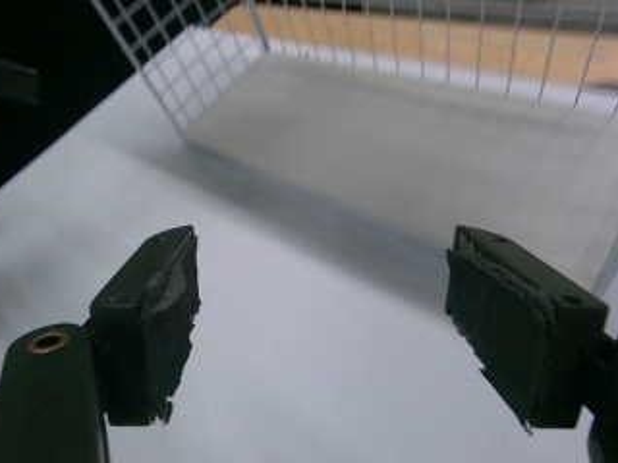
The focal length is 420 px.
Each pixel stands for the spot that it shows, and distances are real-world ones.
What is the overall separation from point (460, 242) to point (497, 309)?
0.022 meters

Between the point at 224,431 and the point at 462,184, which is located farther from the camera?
the point at 462,184

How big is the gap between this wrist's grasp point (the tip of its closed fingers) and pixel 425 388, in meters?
0.176

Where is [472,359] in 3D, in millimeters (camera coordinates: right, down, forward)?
(97, 77, 256)

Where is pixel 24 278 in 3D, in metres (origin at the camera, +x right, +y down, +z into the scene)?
(-0.283, 0.047, 0.399)

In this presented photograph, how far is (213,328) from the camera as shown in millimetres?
314

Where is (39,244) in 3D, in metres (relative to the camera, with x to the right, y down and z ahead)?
(-0.284, 0.013, 0.425)

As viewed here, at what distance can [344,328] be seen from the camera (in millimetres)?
288

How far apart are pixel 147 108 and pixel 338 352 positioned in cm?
40.5

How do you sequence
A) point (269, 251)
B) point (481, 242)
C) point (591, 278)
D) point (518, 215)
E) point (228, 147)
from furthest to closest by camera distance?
point (228, 147) > point (269, 251) > point (518, 215) > point (591, 278) > point (481, 242)

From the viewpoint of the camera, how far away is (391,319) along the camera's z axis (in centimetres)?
28.3

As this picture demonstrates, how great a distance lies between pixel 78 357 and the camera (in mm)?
61

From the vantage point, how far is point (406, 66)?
40.9 centimetres

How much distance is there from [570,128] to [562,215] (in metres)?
0.081

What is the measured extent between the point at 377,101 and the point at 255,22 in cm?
19.3

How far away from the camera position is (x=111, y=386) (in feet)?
0.229

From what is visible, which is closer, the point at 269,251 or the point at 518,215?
the point at 518,215

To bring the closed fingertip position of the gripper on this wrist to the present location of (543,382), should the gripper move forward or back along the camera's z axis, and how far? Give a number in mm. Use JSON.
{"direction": "back", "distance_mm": 39}

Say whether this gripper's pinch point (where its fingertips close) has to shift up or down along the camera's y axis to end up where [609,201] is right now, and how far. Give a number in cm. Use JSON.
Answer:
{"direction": "up", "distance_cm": 2.8}

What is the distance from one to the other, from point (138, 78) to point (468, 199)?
48.0 cm

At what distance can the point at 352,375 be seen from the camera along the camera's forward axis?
0.268 meters

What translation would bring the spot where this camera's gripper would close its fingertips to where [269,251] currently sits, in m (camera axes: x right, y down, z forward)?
(-0.036, 0.008, 0.231)

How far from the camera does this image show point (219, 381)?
28.8 centimetres

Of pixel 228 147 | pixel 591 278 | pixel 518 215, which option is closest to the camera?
pixel 591 278

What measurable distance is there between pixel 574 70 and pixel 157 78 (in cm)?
47.5

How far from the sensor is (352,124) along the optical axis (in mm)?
382

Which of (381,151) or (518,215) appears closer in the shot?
(518,215)
